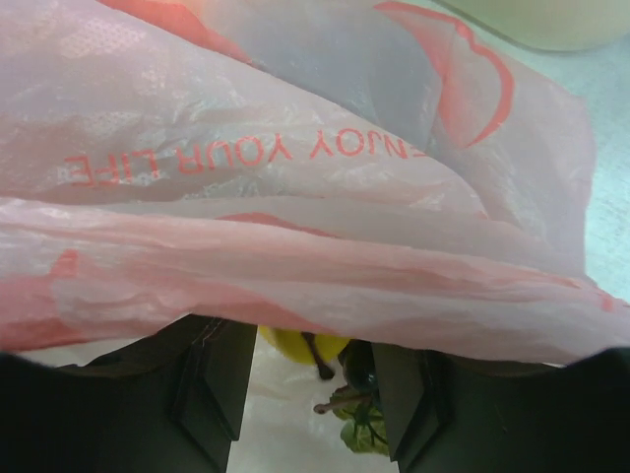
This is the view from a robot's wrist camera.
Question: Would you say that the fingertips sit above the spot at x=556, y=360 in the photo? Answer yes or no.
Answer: Yes.

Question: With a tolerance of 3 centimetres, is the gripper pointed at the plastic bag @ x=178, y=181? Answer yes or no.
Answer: no

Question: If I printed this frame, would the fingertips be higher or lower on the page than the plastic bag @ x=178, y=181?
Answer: In the frame, the fingertips appear lower than the plastic bag @ x=178, y=181.

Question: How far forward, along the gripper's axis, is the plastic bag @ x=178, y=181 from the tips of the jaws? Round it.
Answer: Something like 1 centimetre.

